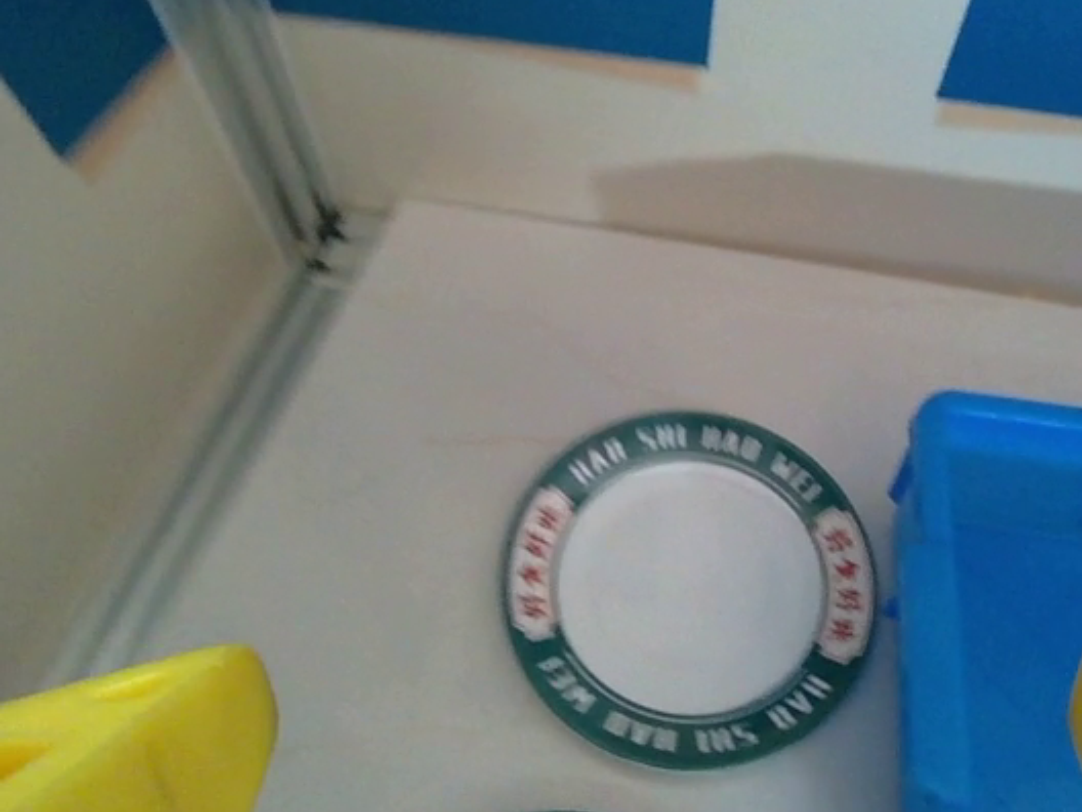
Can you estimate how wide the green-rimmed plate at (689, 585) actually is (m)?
0.177 meters
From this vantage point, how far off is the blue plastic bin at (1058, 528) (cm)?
40.7 centimeters
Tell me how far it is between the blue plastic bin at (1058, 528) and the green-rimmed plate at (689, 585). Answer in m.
0.190 meters
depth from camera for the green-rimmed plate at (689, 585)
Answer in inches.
15.7 inches
